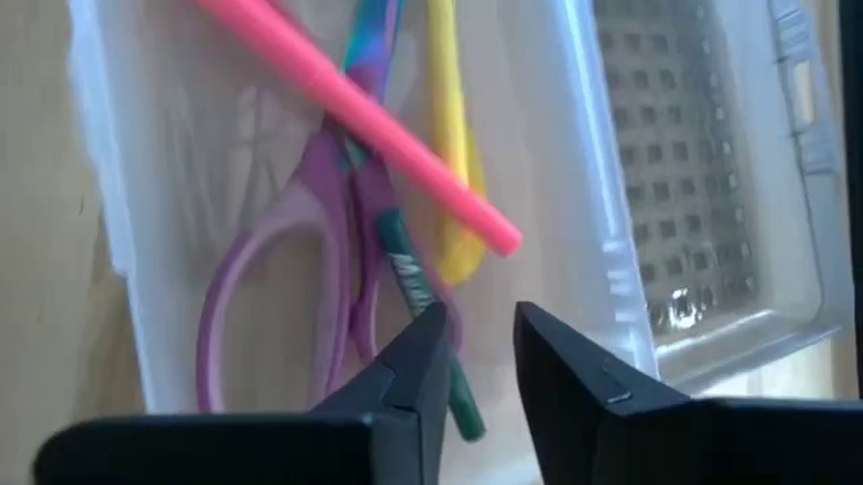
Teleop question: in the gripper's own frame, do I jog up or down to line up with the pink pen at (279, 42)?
The gripper should go up.
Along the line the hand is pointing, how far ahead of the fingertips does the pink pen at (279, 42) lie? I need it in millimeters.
36 mm or so.
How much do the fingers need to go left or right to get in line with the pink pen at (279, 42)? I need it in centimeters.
Should be 5.5 cm to the left.
